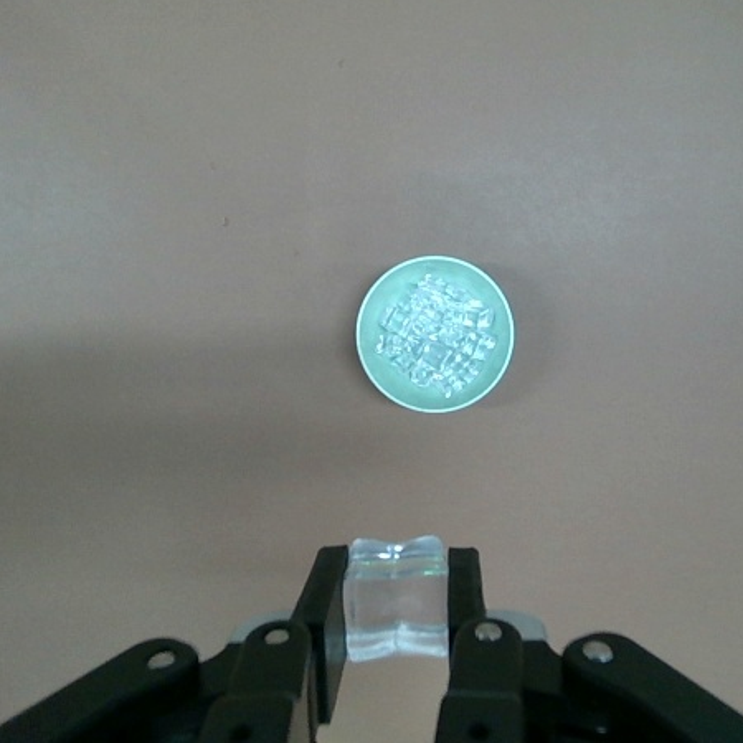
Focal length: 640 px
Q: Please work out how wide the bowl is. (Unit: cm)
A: about 14 cm
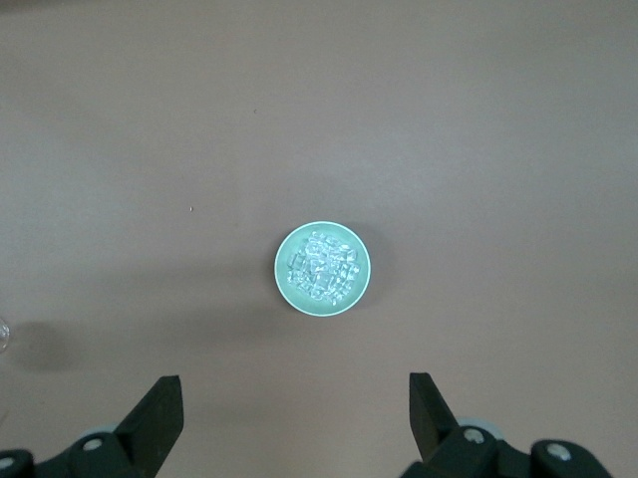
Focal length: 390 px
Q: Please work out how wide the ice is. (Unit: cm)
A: about 10 cm
